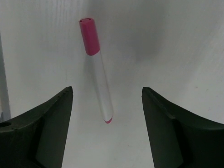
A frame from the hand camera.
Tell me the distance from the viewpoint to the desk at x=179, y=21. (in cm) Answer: approx. 15 cm
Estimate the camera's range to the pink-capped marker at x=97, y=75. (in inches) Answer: approx. 7 in
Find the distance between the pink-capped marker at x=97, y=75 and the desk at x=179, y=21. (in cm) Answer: approx. 9 cm
